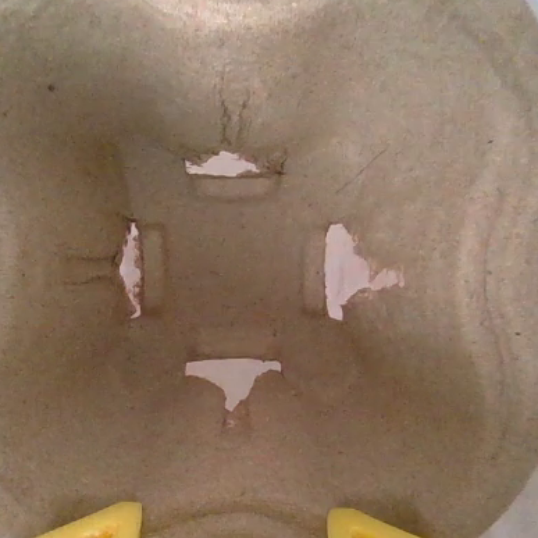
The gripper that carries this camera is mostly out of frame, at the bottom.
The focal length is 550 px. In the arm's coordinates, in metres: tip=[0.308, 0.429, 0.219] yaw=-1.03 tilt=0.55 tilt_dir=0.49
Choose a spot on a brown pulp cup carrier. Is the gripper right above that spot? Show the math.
Brown pulp cup carrier: pixel (231, 224)
Going straight down, the gripper lands at: (233, 533)
Offset right in the image ≈ -0.001 m
Offset up in the image ≈ 0.059 m
Image right, in the arm's axes = (cos(yaw), sin(yaw)) = (cos(-1.03), sin(-1.03)) = (0.515, -0.857)
Image up, in the arm's axes = (-sin(yaw), cos(yaw)) = (0.857, 0.515)
Move = offset right * image right + offset up * image up = -0.001 * (0.515, -0.857) + 0.059 * (0.857, 0.515) = (0.050, 0.031) m
New position = tip + move = (0.308, 0.429) + (0.050, 0.031) = (0.358, 0.460) m
Distance to move = sqrt(0.050^2 + 0.031^2) = 0.059 m
Lined up (within 0.02 m)? 0.059 >= 0.02, so no
